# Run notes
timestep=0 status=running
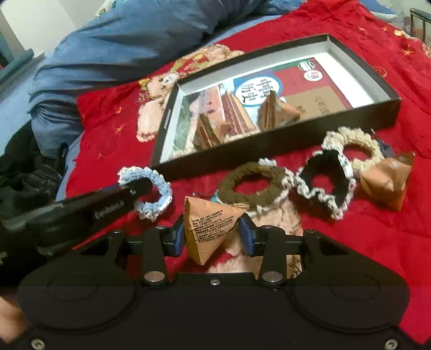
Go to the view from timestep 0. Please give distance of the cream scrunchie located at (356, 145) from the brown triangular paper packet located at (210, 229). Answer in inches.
7.0 inches
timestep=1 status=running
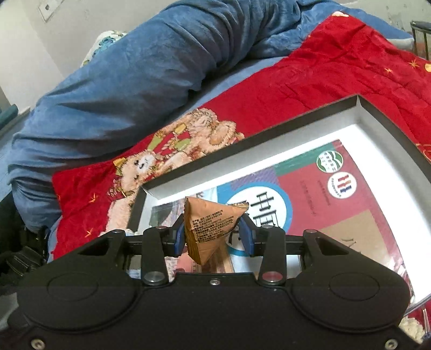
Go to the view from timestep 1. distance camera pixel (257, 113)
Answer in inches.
13.3 inches
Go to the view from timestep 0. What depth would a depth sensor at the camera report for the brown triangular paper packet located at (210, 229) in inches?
5.0 inches
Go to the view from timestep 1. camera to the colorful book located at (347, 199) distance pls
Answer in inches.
6.0 inches
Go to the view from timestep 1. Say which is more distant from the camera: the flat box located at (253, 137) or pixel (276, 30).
pixel (276, 30)
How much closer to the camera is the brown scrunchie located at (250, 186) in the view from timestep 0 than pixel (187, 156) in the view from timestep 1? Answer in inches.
5.1 inches
